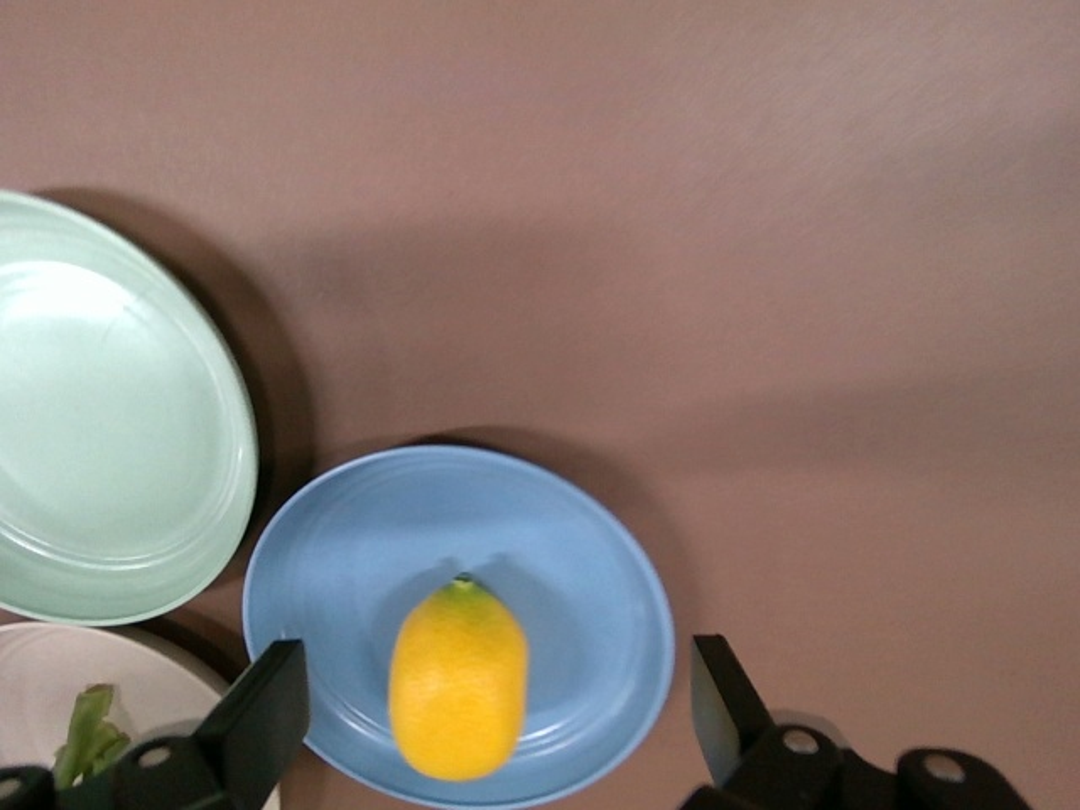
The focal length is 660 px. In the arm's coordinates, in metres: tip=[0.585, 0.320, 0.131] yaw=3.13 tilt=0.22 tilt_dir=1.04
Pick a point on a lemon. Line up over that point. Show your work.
Lemon: pixel (458, 680)
Where the gripper would land: (543, 473)
Gap right in the image: about -0.032 m
Gap up in the image: about -0.076 m
Image right, in the arm's axes = (cos(yaw), sin(yaw)) = (cos(3.13), sin(3.13)) = (-1.000, 0.012)
Image up, in the arm's axes = (-sin(yaw), cos(yaw)) = (-0.012, -1.000)
Move = gap right * image right + gap up * image up = -0.032 * (-1.000, 0.012) + (-0.076) * (-0.012, -1.000) = (0.033, 0.076) m
Goal = tip + move = (0.585, 0.320) + (0.033, 0.076) = (0.618, 0.396) m
Length of the move = sqrt(0.033^2 + 0.076^2) = 0.083 m
Lined up before moving (within 0.02 m)? 0.083 >= 0.02, so no
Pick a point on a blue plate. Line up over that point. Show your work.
Blue plate: pixel (557, 559)
Where the gripper would land: (543, 473)
Gap right in the image: about 0.004 m
Gap up in the image: about -0.050 m
Image right, in the arm's axes = (cos(yaw), sin(yaw)) = (cos(3.13), sin(3.13)) = (-1.000, 0.012)
Image up, in the arm's axes = (-sin(yaw), cos(yaw)) = (-0.012, -1.000)
Move = gap right * image right + gap up * image up = 0.004 * (-1.000, 0.012) + (-0.050) * (-0.012, -1.000) = (-0.003, 0.050) m
Goal = tip + move = (0.585, 0.320) + (-0.003, 0.050) = (0.582, 0.370) m
Length of the move = sqrt((-0.003)^2 + 0.050^2) = 0.050 m
Lined up before moving (within 0.02 m)? 0.050 >= 0.02, so no
